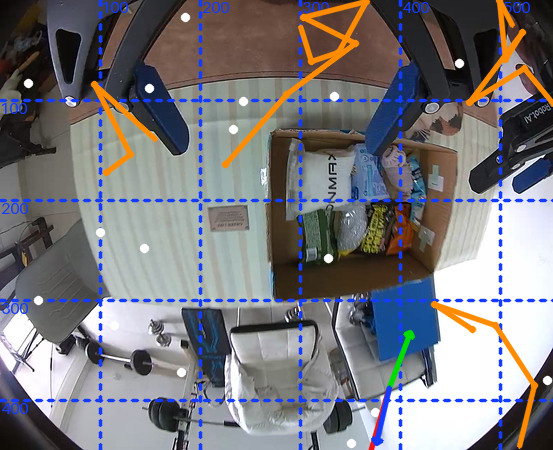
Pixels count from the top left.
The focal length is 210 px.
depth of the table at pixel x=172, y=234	39 cm
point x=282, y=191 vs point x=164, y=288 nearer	Point x=282, y=191
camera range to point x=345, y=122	35 cm
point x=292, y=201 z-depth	34 cm
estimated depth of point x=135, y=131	32 cm
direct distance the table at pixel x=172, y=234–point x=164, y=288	15 cm
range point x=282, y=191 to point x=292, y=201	3 cm
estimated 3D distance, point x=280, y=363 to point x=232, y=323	51 cm
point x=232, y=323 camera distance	137 cm
